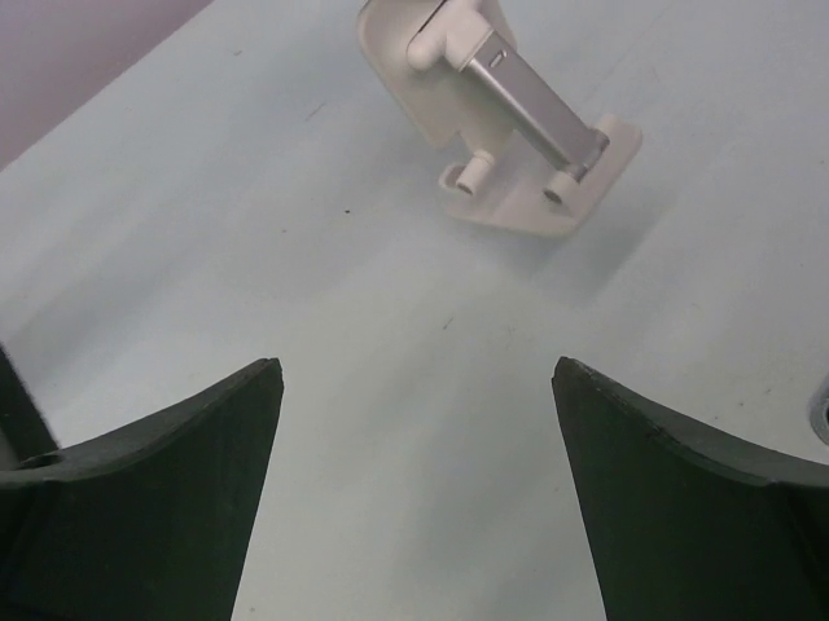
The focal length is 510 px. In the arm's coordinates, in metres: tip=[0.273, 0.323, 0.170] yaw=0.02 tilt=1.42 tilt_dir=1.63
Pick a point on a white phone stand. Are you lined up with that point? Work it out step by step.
White phone stand: pixel (539, 171)
Spot straight below the gripper: (485, 479)
Gap right in the picture ≈ 0.047 m
Gap up in the picture ≈ 0.124 m
Picture right, in the arm's axes = (cos(yaw), sin(yaw)) = (cos(0.02), sin(0.02)) = (1.000, 0.020)
Picture up, in the arm's axes = (-sin(yaw), cos(yaw)) = (-0.020, 1.000)
Move = gap right · picture right + gap up · picture up = 0.047 · (1.000, 0.020) + 0.124 · (-0.020, 1.000) = (0.045, 0.125) m
Target = tip + move = (0.273, 0.323) + (0.045, 0.125) = (0.318, 0.448) m
Length of the move = √(0.045² + 0.125²) = 0.133 m
Lined up (within 0.02 m)? 0.133 ≥ 0.02, so no
